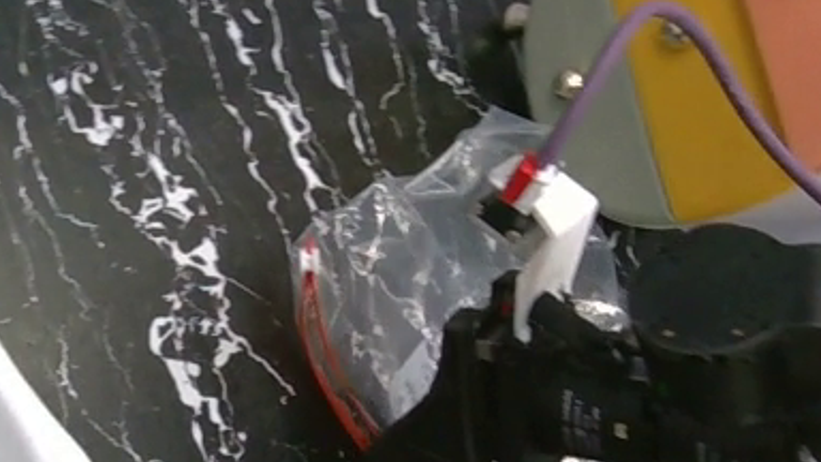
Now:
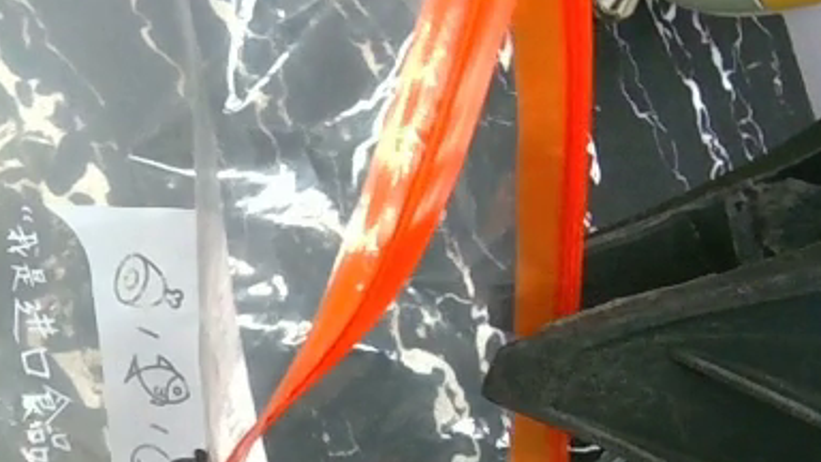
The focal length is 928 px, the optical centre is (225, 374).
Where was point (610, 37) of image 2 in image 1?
hidden
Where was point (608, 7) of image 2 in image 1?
hidden
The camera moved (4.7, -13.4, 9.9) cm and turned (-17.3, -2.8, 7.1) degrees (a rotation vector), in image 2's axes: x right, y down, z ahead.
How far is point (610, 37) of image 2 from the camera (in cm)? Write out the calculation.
Same point in image 1: hidden, so can't triangulate
Depth by eye ≈ 50.0 cm
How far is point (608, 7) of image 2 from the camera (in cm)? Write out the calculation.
Same point in image 1: hidden, so can't triangulate
Depth by eye ≈ 47.9 cm
